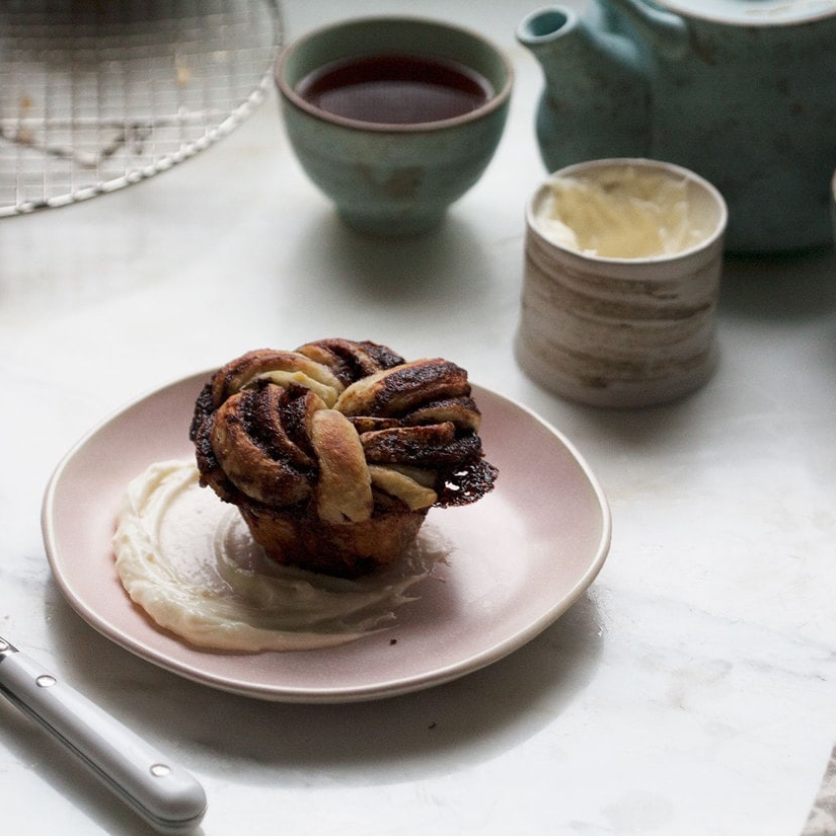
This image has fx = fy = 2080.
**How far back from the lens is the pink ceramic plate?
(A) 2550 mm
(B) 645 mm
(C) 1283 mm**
B

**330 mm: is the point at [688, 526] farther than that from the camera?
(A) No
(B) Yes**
B

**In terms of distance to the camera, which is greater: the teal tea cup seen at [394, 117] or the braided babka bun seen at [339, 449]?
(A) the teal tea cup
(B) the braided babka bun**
A

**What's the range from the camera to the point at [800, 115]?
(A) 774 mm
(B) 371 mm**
A

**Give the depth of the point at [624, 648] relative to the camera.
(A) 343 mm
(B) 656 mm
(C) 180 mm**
B

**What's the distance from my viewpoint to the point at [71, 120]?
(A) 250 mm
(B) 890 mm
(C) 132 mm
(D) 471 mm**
B

